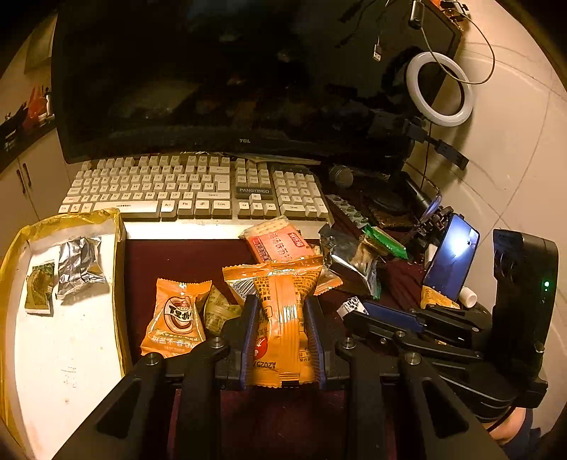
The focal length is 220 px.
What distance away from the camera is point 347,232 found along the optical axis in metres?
0.33

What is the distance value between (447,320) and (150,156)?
0.45m

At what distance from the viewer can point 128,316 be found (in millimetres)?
169

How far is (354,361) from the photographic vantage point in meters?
0.07

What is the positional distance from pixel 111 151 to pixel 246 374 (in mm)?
404

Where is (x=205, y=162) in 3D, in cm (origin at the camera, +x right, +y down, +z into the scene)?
(-12.1, -13.2, 31.9)

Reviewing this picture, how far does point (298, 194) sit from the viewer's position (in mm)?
335

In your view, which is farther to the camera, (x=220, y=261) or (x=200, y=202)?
(x=200, y=202)

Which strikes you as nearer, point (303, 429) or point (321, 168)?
point (303, 429)

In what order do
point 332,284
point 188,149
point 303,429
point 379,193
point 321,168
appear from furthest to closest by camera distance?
point 321,168
point 379,193
point 188,149
point 332,284
point 303,429

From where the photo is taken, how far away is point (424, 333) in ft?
0.47

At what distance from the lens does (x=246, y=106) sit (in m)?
0.29

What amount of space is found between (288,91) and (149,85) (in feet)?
0.73

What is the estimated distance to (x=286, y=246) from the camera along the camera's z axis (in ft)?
0.76

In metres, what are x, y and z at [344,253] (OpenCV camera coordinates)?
(0.073, 0.011, 0.240)

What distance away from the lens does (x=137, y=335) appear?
159mm

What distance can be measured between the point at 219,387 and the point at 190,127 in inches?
14.01

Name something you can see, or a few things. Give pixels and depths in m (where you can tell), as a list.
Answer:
- dark red desk mat (184,258): 0.236 m
- crumpled silver packet (80,265)
- orange snack pack (284,311): 0.110 m
- small green sachet (39,288)
- keyboard (198,188): 0.287 m
